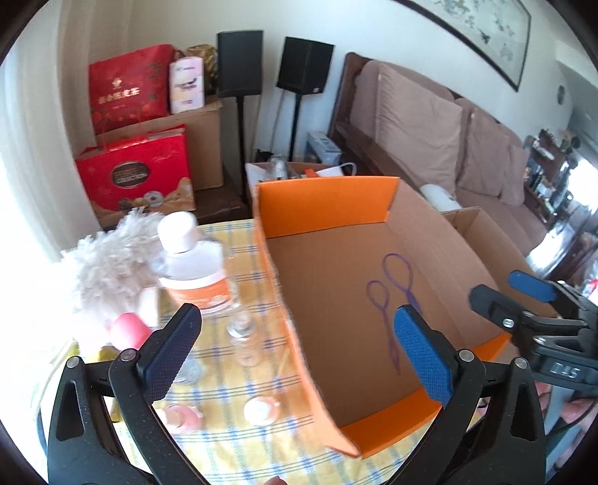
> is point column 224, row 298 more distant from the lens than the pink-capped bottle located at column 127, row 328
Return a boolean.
True
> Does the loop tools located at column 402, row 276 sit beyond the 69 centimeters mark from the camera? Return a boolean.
False
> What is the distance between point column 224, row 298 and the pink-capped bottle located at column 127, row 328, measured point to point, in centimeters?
11.7
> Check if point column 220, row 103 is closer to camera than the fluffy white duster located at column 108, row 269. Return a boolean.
False
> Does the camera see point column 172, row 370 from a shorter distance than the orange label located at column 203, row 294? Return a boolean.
True
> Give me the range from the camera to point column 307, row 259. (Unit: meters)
0.325
